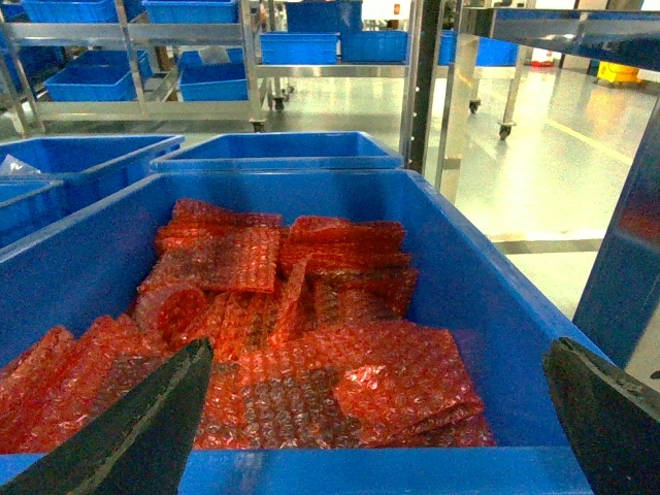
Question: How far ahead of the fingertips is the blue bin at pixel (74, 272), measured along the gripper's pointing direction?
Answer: Approx. 216 mm.

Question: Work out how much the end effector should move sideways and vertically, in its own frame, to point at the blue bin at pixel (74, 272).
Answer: 235 mm to the left, 118 mm down.

